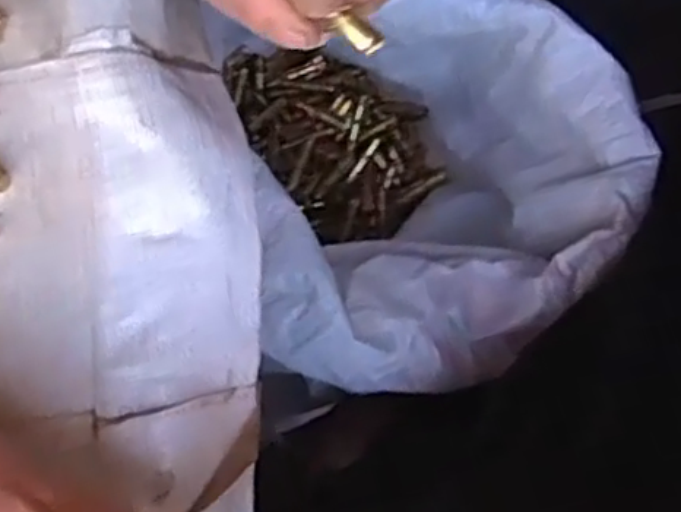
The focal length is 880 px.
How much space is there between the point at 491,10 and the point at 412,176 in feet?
0.643

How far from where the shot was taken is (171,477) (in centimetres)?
30.9

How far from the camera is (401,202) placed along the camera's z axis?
0.669 meters

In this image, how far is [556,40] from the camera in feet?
1.586

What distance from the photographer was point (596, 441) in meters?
0.416

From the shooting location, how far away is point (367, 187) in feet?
2.182

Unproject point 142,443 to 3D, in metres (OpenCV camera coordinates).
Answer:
(-0.070, 0.065, 0.309)

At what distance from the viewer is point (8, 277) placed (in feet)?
1.019

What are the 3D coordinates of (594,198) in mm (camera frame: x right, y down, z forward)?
(131, -32, 479)

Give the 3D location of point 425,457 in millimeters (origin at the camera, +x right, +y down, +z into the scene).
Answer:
(38, 93, 432)

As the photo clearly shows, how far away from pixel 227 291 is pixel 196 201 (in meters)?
0.035

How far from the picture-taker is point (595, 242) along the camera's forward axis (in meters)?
0.458

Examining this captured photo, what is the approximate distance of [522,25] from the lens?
49.0cm

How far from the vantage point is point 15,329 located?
0.310 meters
